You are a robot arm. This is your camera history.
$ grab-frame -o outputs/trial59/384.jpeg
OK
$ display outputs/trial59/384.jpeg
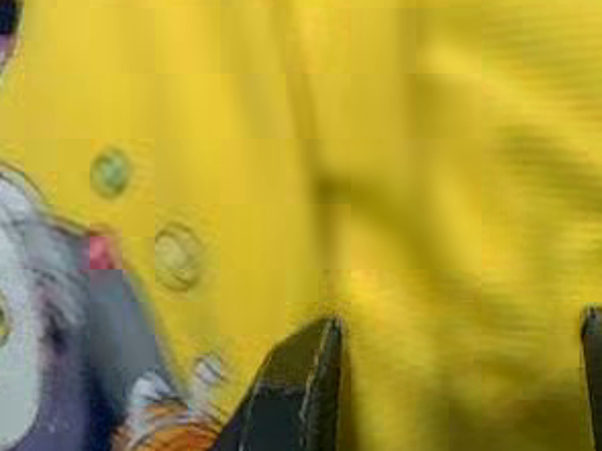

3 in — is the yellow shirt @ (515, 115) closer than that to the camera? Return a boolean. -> false
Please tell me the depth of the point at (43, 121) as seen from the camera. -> Looks like 7 in.
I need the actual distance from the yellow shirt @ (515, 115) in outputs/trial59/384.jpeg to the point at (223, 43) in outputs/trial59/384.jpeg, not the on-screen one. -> Best guess: 2 in.
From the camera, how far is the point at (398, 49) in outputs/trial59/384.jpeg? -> That's 5 in.
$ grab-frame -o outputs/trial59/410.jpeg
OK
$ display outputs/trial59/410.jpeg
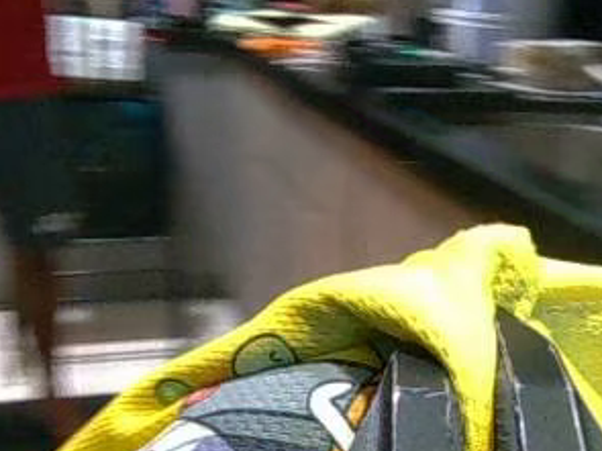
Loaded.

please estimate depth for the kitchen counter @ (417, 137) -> 36 in from the camera.
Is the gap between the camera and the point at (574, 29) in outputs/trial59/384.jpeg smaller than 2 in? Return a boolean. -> false
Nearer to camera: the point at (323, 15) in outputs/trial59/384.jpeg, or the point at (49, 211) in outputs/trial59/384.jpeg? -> The nearer one is the point at (323, 15) in outputs/trial59/384.jpeg.
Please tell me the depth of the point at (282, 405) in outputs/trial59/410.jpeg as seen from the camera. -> Roughly 4 in from the viewpoint.
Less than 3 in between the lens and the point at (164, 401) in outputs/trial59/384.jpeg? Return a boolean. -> false
